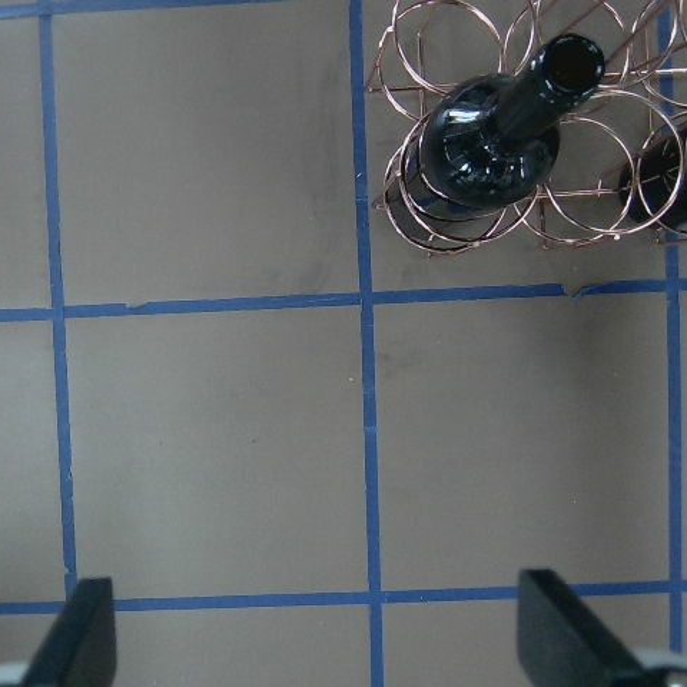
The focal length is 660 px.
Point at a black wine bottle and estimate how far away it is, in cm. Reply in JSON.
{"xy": [490, 139], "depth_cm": 33.4}
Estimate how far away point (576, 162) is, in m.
0.51
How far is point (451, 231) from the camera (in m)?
0.51
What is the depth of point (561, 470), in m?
0.52
